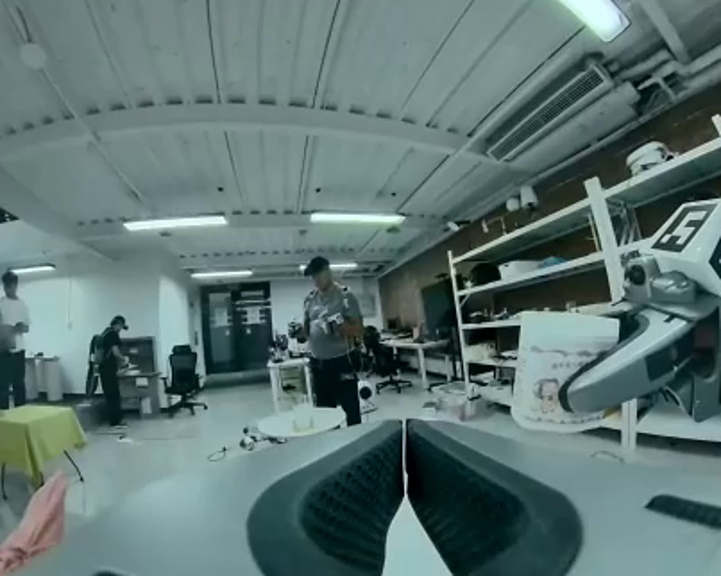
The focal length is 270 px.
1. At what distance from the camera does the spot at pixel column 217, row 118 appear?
The camera is 1917 mm from the spot at pixel column 217, row 118.
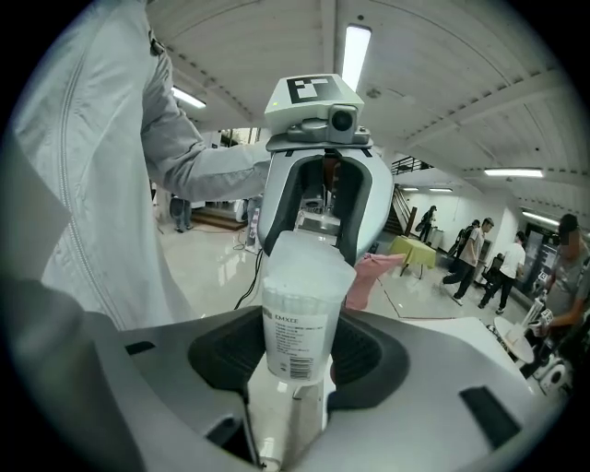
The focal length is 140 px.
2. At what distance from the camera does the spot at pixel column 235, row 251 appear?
The camera is 2518 mm from the spot at pixel column 235, row 251.
